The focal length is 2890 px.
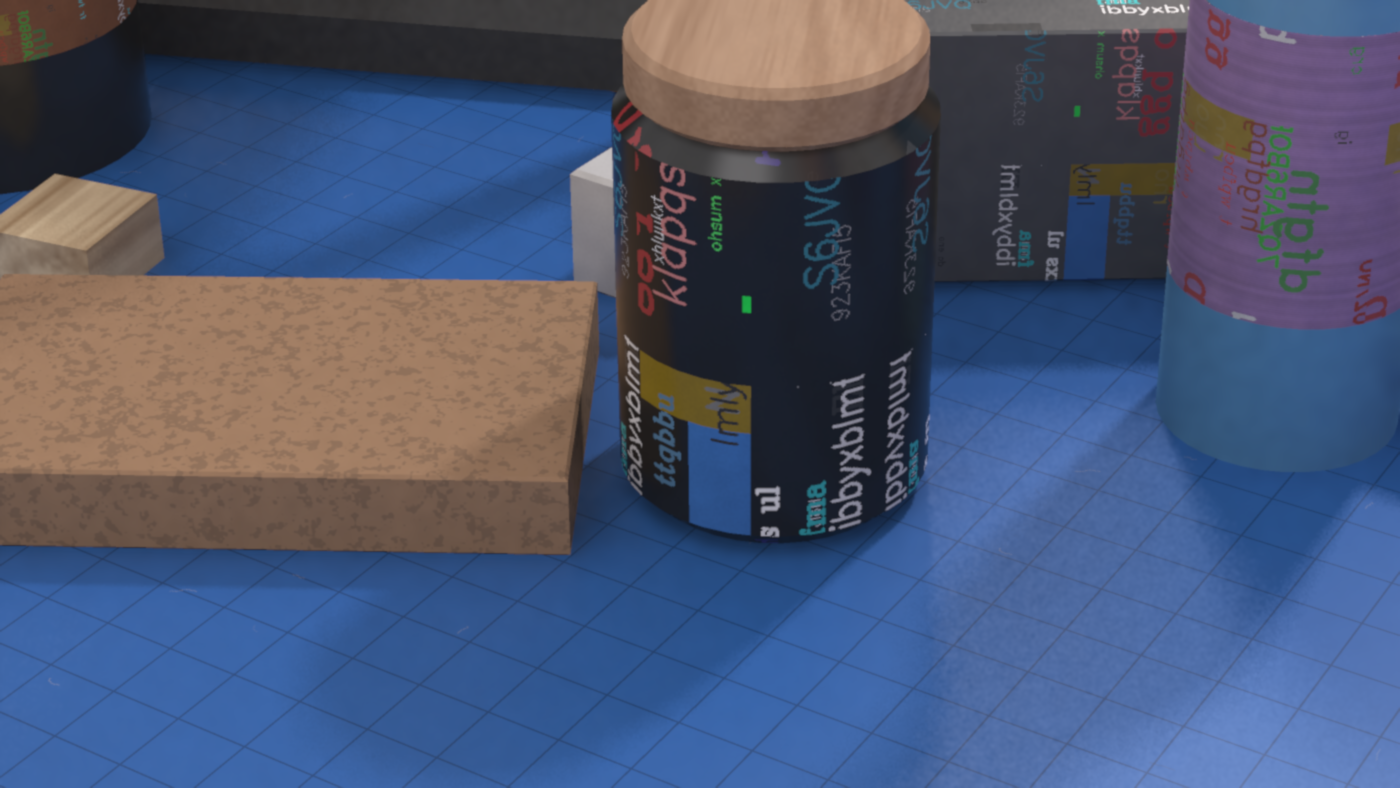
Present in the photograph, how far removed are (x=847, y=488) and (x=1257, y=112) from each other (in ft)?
0.42

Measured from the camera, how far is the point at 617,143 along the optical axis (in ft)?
2.12

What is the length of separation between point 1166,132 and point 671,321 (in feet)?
0.57

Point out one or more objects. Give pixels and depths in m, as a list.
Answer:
- box [294, 412]: 0.688 m
- jar [775, 261]: 0.632 m

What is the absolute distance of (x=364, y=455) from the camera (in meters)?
0.67

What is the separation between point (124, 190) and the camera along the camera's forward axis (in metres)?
0.79

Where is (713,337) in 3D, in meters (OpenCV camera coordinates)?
(0.003, -0.013, 0.645)

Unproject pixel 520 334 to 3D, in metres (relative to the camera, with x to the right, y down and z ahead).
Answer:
(-0.045, -0.015, 0.719)

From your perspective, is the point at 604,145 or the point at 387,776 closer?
the point at 387,776

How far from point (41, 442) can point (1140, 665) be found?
0.26m

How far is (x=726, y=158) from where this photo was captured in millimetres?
625

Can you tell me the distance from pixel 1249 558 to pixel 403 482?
7.73 inches

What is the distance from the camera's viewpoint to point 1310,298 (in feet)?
2.22

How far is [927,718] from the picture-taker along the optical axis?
62.0 centimetres

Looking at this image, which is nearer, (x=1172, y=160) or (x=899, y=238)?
(x=899, y=238)

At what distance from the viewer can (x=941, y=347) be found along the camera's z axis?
2.476ft

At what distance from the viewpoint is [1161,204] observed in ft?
2.52
